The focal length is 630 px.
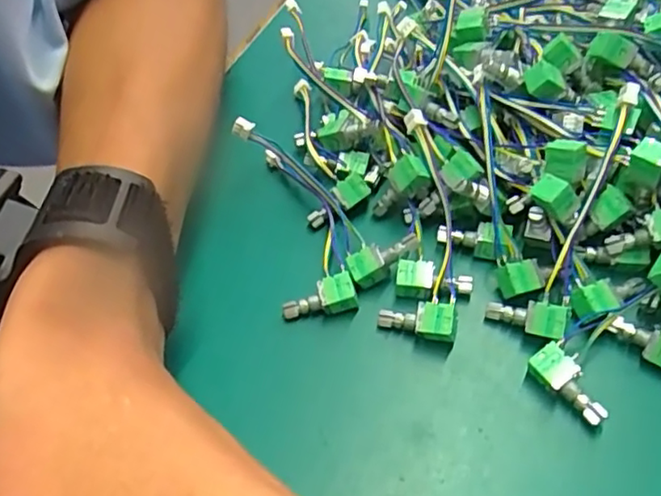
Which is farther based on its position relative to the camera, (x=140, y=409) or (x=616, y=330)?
(x=616, y=330)

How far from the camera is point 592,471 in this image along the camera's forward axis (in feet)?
0.653

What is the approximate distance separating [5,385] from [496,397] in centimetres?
15.2

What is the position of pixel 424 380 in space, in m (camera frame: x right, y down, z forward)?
(0.034, 0.047, 0.224)

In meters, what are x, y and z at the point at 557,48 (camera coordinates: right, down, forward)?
(0.088, -0.078, 0.244)

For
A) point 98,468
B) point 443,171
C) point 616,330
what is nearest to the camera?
point 98,468

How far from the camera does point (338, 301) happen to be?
23.4 cm

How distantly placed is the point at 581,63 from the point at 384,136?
8.3cm

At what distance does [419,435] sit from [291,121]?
16.5 cm

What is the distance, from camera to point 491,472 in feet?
0.658

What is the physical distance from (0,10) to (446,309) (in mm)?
197

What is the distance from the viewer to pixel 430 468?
0.203 m

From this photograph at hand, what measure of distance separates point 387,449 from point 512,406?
0.045 m

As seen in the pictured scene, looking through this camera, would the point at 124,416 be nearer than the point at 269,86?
Yes

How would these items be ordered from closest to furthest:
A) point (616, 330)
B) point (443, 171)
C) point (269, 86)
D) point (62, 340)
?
point (62, 340), point (616, 330), point (443, 171), point (269, 86)

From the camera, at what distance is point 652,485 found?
7.67 inches

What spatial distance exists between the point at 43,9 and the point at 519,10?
20.5 cm

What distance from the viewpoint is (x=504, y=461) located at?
20.2 centimetres

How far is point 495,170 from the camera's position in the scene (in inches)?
9.68

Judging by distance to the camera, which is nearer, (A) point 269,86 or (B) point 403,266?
(B) point 403,266

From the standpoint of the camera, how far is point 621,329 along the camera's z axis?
21.7 centimetres

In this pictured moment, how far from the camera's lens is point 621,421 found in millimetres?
207

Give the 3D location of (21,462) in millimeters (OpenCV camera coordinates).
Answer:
(-66, 46, 134)
